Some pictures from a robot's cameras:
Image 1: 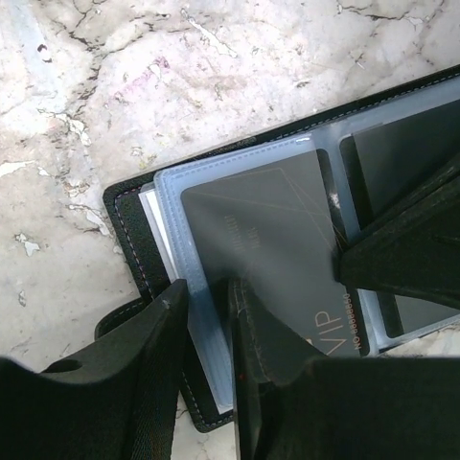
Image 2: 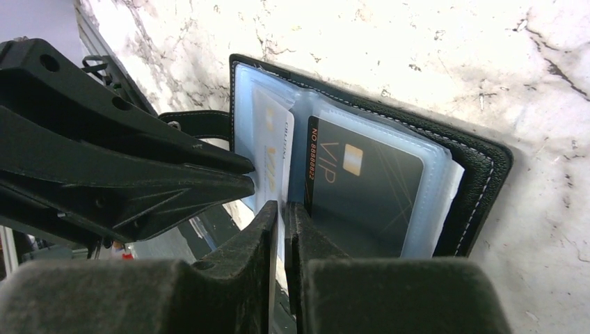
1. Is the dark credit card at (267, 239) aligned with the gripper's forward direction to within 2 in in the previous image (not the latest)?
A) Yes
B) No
A) Yes
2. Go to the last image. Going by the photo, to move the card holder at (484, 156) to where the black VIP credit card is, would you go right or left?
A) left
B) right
A) left
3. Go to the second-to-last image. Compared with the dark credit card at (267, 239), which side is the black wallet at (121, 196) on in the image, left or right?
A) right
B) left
B) left
